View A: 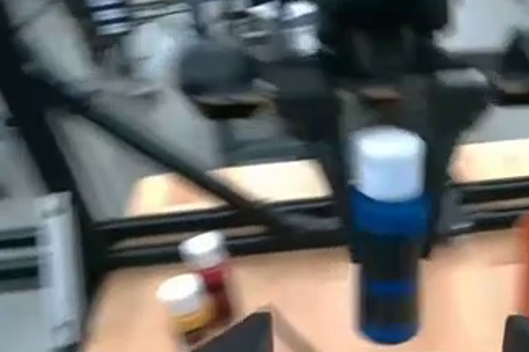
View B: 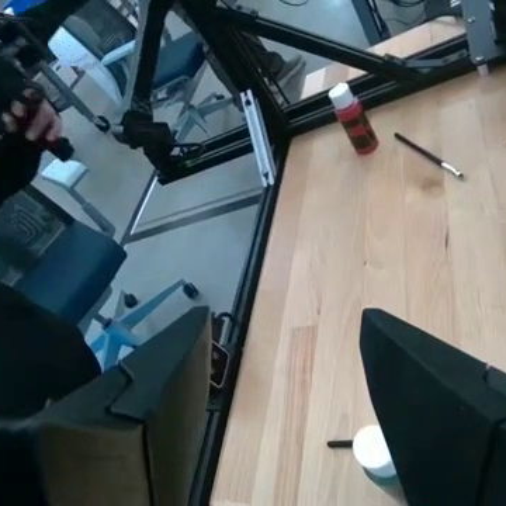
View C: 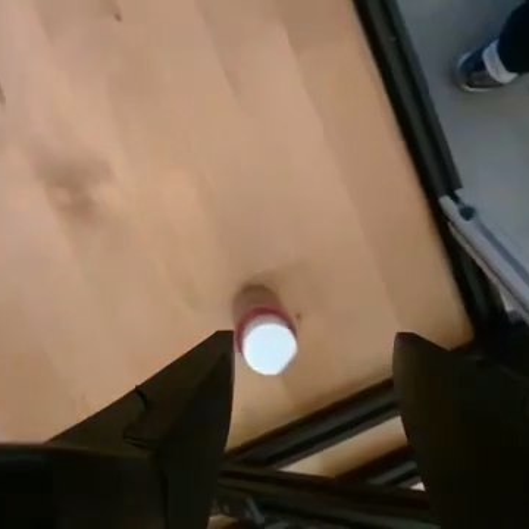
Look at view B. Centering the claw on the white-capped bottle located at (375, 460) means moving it 68mm right and 163mm down.
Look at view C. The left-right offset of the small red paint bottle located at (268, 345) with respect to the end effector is 11mm left.
